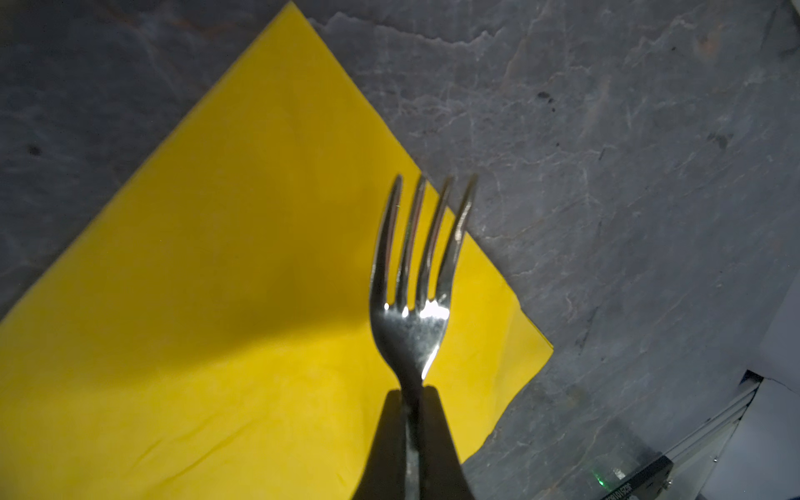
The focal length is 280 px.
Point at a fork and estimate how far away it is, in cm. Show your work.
Position in the image: (406, 330)
Edge pixels: (370, 324), (443, 337)
Size in pixels = √((443 - 370)² + (337 - 324)²) = 74 px
True size ≈ 2.2 cm
Depth = focal length · true size / size in pixels = 280 · 2.2 / 74 = 8.3 cm
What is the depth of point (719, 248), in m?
0.22
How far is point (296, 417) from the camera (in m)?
0.12
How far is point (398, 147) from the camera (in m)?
0.10
